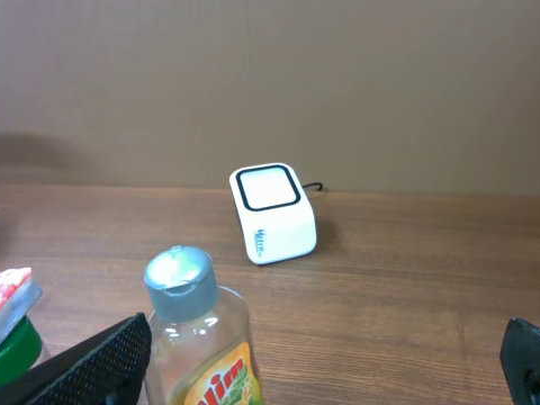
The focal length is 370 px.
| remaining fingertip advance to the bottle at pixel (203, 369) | 0.057m |
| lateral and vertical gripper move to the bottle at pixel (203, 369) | Left by 0.061m, down by 0.080m |
